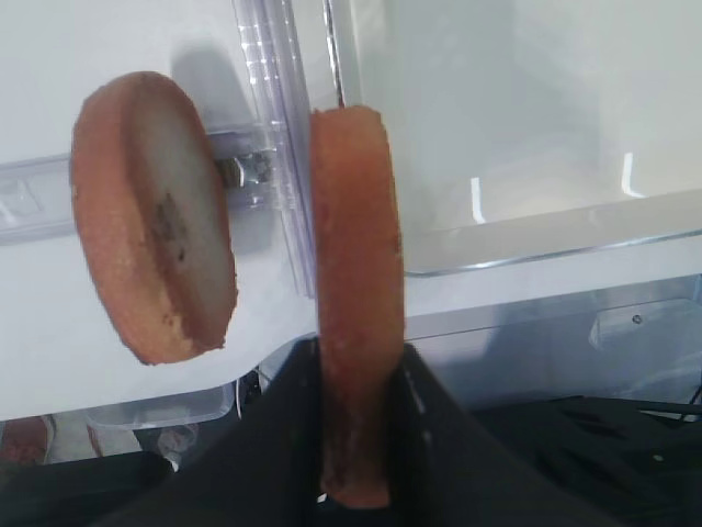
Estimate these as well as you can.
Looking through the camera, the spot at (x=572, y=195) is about 24.3 cm away.
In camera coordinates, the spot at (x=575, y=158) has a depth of 23.6 cm.
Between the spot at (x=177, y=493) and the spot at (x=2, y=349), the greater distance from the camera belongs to the spot at (x=2, y=349).
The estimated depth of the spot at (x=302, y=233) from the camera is 24.6 cm.
